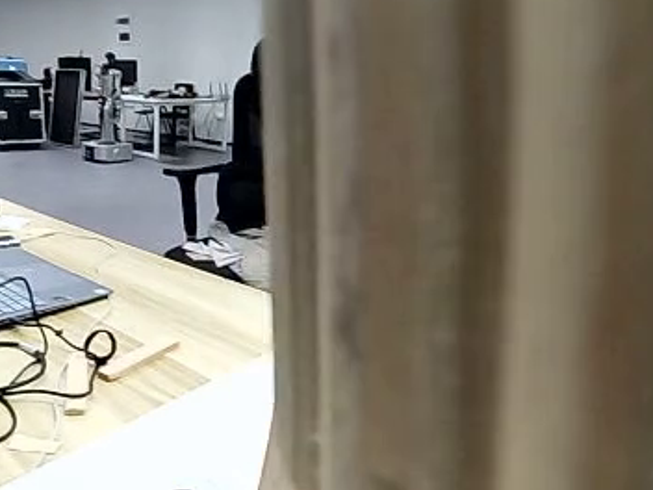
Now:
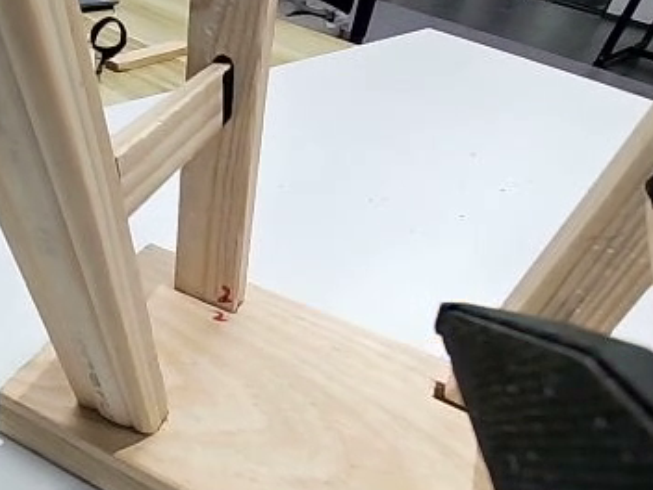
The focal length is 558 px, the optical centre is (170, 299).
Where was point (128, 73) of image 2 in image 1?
[119, 382]
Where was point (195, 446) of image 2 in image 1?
out of view
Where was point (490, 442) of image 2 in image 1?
on the gripper
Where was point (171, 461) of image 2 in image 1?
out of view
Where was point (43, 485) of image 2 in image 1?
out of view
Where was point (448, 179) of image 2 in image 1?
out of view
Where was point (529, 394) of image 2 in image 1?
on the gripper
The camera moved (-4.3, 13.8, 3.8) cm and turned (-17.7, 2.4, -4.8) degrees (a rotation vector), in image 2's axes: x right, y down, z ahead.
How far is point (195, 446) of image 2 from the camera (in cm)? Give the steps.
Match in image 1: out of view, so can't triangulate
Depth by eye ≈ 22.5 cm
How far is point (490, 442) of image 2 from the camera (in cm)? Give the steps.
Match in image 1: it moves with the camera, so can't triangulate
Depth by eye ≈ 8.2 cm
